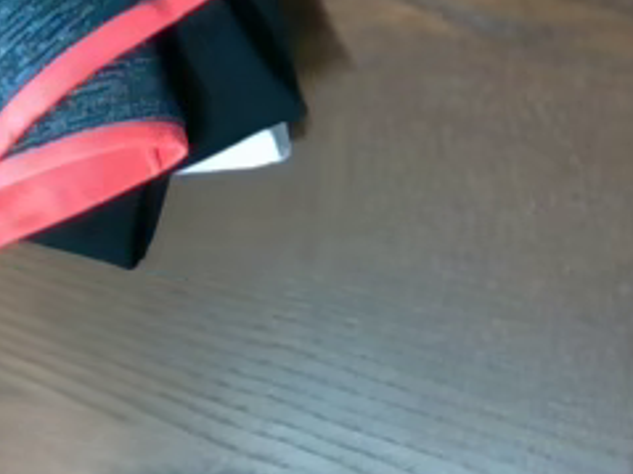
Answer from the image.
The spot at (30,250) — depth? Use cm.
37.0 cm
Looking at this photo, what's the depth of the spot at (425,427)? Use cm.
34.0 cm
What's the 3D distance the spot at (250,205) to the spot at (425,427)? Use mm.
110 mm
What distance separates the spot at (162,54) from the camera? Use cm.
28.1 cm
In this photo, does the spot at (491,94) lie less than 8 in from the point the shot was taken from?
nope
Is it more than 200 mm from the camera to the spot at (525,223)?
yep
